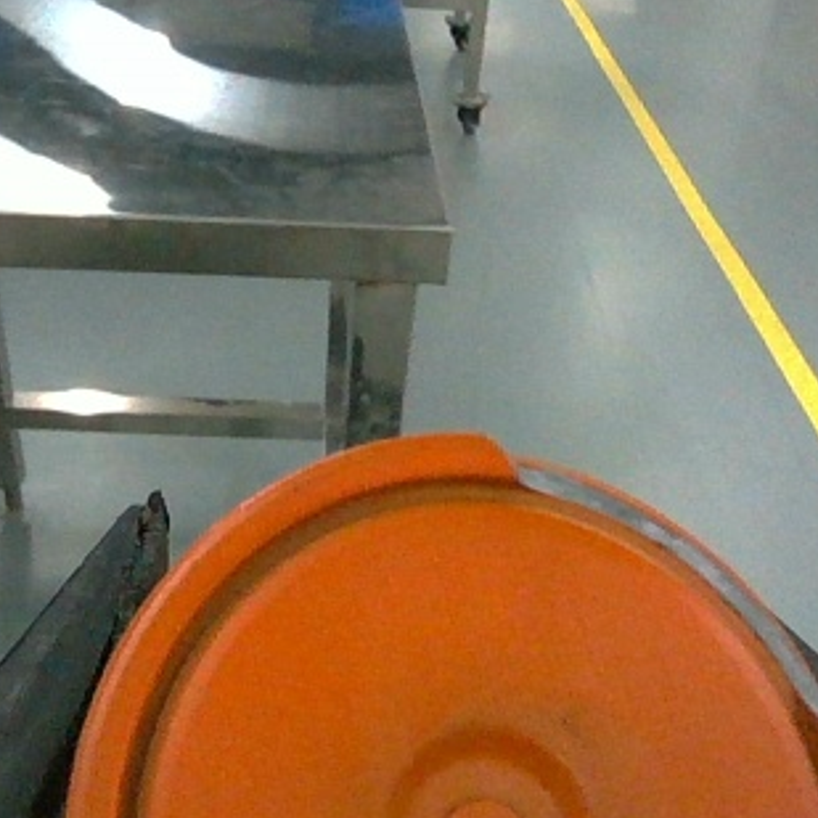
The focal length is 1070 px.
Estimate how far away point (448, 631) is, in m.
0.06
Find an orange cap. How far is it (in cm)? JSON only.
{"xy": [467, 694], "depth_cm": 6.3}
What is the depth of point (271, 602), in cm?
6.5
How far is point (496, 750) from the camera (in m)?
0.06
